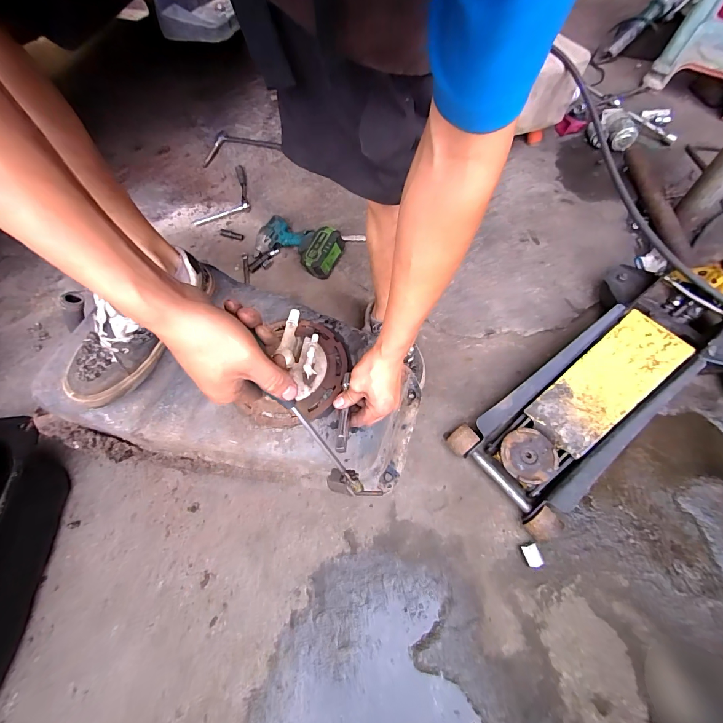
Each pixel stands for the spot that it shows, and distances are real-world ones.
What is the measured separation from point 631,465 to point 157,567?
3.271ft

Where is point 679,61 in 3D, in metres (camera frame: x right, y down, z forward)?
(1.142, -1.078, 1.256)

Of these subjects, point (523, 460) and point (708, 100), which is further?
point (708, 100)

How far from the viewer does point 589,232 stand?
104.0cm

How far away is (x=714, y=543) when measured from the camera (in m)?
0.649

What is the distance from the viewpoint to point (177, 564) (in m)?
0.691

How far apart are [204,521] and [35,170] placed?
70.3 centimetres

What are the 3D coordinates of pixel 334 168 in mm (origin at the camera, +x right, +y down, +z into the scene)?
(-38, -268, 487)

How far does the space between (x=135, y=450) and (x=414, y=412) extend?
0.489 metres

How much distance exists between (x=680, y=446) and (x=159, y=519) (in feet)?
3.743

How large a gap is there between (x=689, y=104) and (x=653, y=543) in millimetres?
1627

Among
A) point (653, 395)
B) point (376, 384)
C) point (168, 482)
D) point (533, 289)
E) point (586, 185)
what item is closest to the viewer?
point (376, 384)

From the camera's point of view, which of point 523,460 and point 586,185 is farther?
point 586,185

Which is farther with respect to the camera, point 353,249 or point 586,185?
point 586,185

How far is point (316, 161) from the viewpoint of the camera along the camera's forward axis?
19.04 inches

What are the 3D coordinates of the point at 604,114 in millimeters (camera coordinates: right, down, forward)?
(829, -845, 1196)

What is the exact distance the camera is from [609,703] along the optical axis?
55.3cm

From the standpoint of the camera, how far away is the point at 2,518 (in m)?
0.588

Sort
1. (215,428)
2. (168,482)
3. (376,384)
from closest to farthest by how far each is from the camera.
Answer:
(376,384), (215,428), (168,482)

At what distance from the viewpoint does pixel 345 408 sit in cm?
48.9

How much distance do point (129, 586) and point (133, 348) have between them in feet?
1.652

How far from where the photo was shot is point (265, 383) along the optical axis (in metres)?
0.295

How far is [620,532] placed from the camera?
2.213ft
